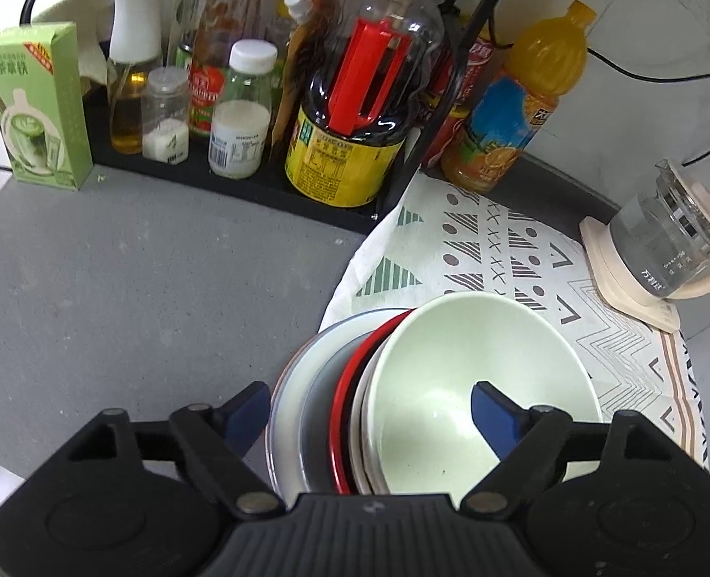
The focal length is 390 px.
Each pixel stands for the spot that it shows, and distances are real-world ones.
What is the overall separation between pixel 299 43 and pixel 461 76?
139mm

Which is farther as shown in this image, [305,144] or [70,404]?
[305,144]

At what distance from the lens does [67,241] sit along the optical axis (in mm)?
280

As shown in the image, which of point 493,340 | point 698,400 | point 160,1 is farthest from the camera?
point 698,400

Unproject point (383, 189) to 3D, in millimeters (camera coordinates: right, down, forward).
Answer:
(26, -92, 357)

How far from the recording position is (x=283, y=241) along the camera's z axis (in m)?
0.354

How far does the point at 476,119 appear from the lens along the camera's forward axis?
41.2 centimetres

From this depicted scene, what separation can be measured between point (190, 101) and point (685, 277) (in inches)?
24.55

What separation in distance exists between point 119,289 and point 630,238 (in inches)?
23.08

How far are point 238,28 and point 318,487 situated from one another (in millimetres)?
354

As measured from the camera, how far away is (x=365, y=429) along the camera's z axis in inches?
5.75

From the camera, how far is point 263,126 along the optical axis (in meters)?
0.325

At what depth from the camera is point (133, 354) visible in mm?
258

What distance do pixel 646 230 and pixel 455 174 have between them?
0.269 metres

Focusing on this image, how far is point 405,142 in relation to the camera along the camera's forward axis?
0.324 metres

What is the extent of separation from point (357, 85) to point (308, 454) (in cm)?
25.1

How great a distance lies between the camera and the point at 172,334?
276 millimetres

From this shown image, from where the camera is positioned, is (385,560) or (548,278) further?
(548,278)

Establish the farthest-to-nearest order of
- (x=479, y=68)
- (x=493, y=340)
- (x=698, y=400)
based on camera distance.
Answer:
(x=698, y=400)
(x=479, y=68)
(x=493, y=340)

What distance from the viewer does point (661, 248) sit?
1.277ft

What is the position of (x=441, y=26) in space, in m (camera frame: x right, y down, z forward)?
(0.069, -0.217, 0.265)

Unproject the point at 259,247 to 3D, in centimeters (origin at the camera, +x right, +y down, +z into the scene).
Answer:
(-8.5, -3.7, 34.2)

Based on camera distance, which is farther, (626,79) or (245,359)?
(626,79)
